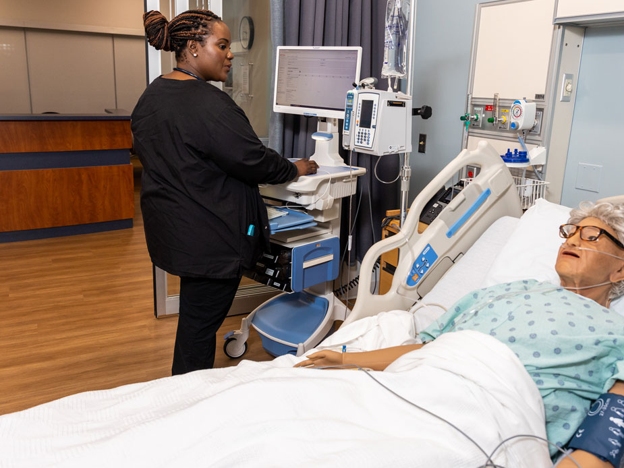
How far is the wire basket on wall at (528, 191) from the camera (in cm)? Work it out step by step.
Edge pixels: (514, 183), (548, 184)
Real span ~ 14.6 cm
Span in pixels = sqrt((548 - 514)**2 + (184 - 183)**2) = 34 px
Focal length ~ 530 px
Depth = focal length * real span / span in pixels = 530 * 14.6 / 34 = 227.6 cm
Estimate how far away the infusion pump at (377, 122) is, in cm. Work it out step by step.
Edge pixels: (343, 133), (411, 133)
Real span ~ 28.6 cm
Span in pixels = 411 - 343 = 68 px
Depth = focal length * real span / span in pixels = 530 * 28.6 / 68 = 222.9 cm
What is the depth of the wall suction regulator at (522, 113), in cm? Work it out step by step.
Edge pixels: (522, 99), (522, 130)
Real span ~ 12.9 cm
Span in pixels = 130 - 99 = 31 px
Depth = focal length * real span / span in pixels = 530 * 12.9 / 31 = 220.5 cm
